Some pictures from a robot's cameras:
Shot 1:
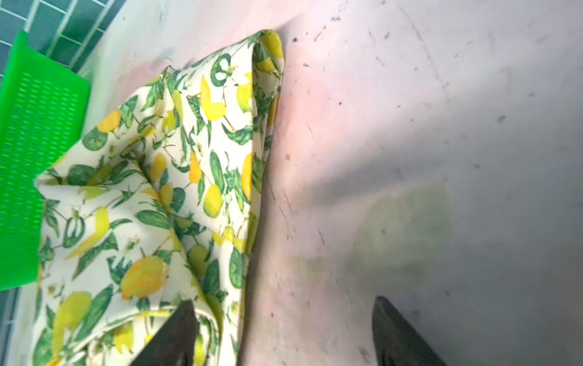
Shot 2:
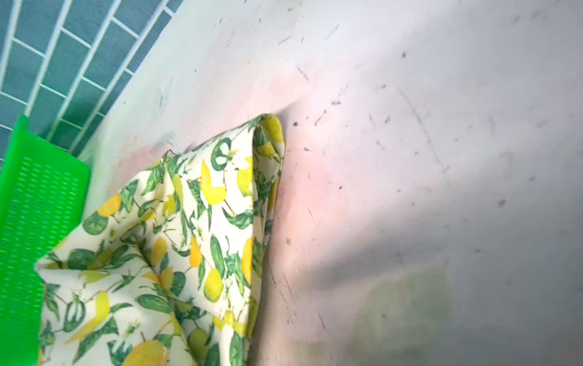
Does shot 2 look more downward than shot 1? no
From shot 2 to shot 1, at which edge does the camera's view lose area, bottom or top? top
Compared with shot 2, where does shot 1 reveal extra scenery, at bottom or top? bottom
